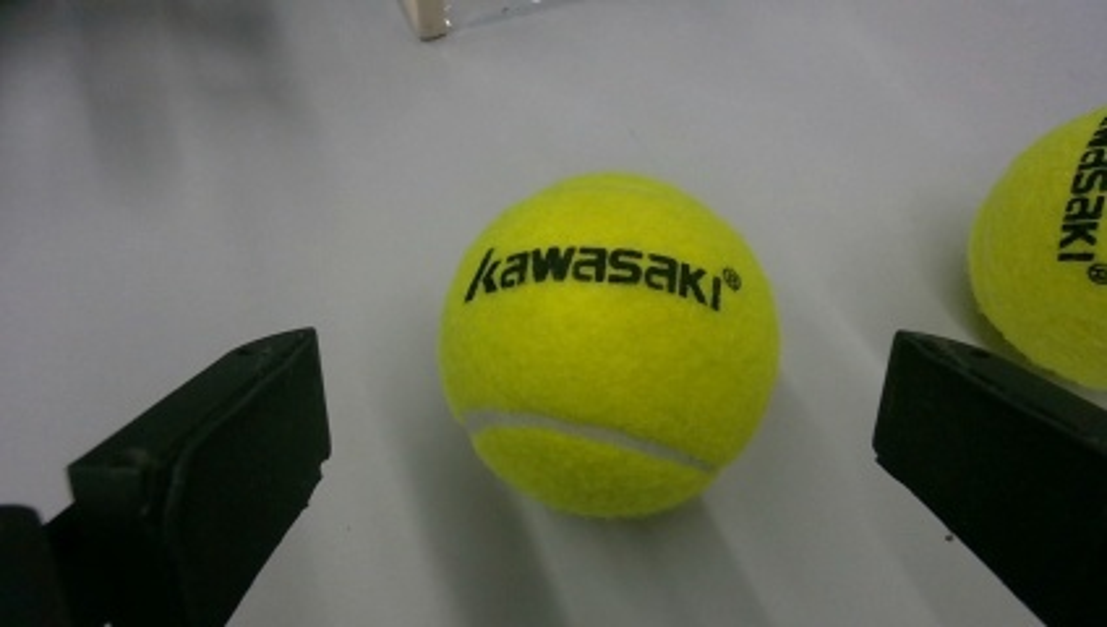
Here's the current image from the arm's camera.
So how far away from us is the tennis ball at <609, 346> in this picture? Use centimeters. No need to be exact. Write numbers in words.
eight centimetres
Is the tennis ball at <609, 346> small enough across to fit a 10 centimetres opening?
yes
